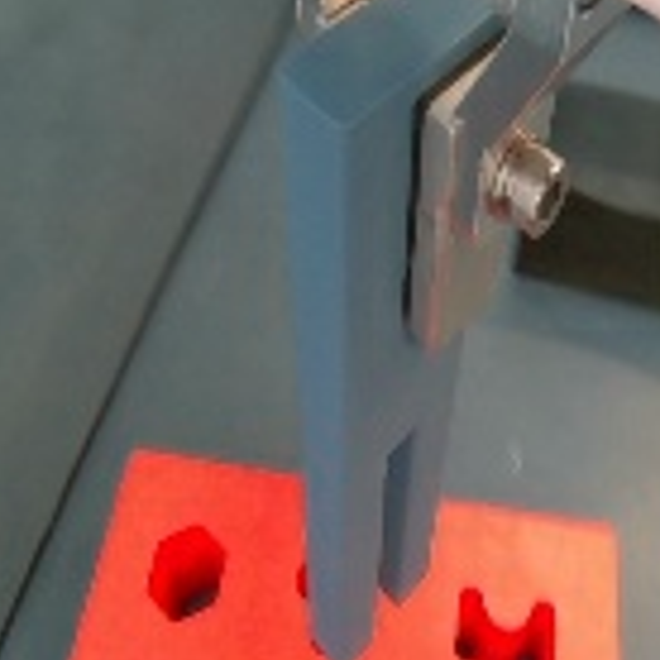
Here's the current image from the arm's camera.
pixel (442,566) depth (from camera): 0.32 meters.
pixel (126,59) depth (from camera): 0.49 meters.
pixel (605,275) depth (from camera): 0.44 meters.
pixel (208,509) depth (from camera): 0.35 meters.
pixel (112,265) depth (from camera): 0.46 meters.
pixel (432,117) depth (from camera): 0.11 meters.
